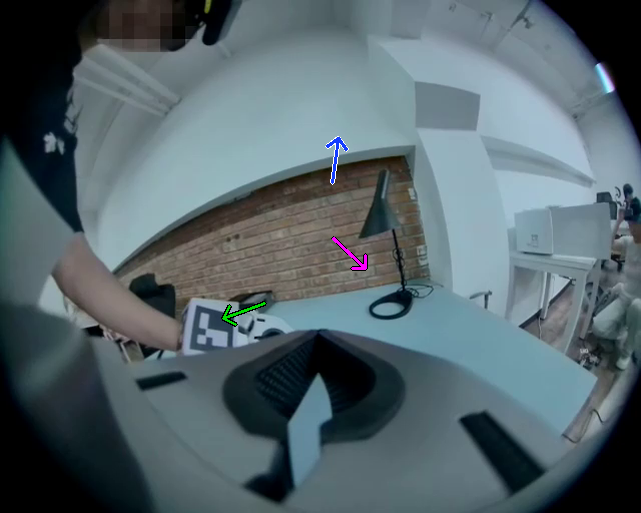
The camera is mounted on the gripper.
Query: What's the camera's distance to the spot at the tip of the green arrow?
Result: Somewhere near 154 mm.
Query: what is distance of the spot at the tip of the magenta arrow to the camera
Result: About 767 mm from the camera.
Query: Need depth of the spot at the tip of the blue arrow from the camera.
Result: 590 mm.
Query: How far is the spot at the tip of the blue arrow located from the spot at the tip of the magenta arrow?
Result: Approximately 649 mm.
